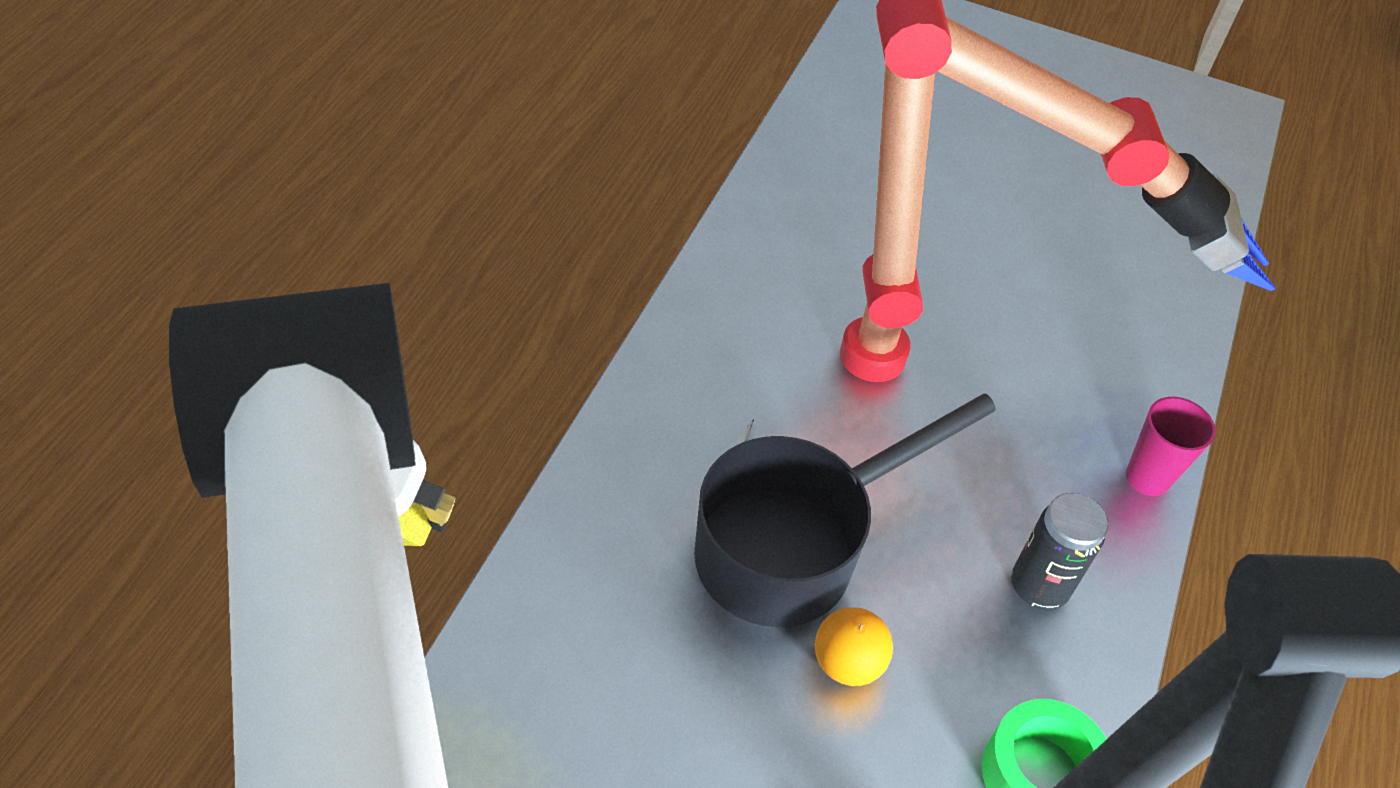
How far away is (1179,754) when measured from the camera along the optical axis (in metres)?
0.681

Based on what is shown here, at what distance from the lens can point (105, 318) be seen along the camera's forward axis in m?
2.569

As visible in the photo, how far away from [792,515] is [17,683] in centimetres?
144.1

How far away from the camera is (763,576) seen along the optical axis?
1215 mm

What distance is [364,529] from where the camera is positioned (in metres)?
0.583

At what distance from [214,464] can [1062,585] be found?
0.880 metres

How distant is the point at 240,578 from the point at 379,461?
0.096 meters

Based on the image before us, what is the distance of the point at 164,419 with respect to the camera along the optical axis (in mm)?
2430

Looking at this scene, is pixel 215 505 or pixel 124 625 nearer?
pixel 124 625

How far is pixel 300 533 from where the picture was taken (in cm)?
57.0

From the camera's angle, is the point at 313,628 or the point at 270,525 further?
the point at 270,525

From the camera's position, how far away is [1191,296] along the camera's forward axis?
1627mm

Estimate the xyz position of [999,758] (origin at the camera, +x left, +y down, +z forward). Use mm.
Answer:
(-272, 330, 1171)

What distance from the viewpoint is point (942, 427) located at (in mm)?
1319

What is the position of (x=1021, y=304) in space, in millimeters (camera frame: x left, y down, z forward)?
(-397, -110, 1594)

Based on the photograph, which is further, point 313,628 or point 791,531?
point 791,531

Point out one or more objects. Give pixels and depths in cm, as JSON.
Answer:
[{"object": "pot", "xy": [795, 520], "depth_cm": 136.5}]

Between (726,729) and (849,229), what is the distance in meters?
0.702
